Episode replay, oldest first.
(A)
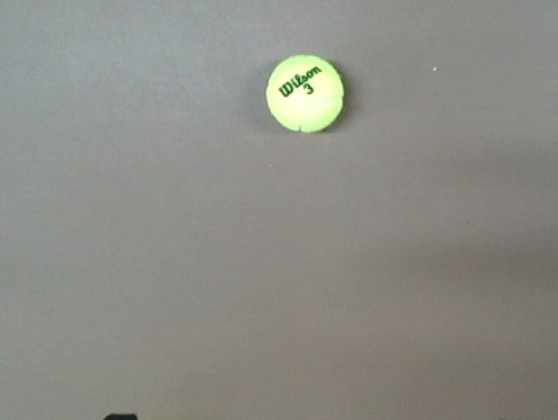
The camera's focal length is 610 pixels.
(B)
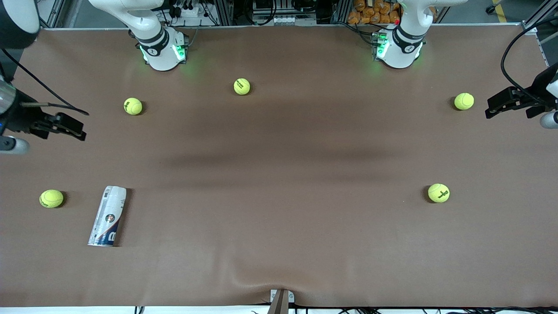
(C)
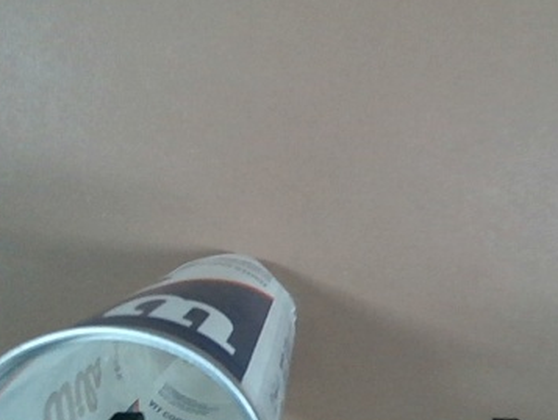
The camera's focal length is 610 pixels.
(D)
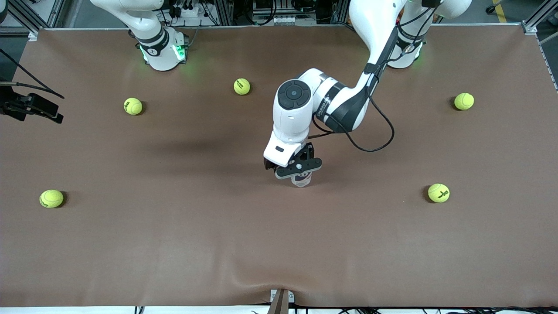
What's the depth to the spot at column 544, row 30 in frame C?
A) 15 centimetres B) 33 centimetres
B
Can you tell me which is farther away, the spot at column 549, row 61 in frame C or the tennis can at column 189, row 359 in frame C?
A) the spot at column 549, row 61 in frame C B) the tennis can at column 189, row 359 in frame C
A
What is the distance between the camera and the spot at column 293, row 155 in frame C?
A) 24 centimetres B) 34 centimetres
B
